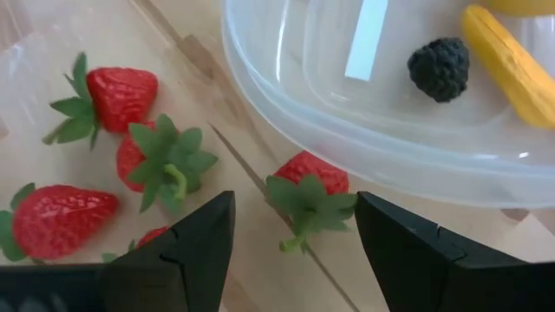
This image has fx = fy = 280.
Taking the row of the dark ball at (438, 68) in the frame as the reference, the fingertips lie below it.
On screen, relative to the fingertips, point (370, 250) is lower.
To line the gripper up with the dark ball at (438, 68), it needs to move 0.06 meters right.
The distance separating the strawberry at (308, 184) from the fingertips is 0.01 meters.
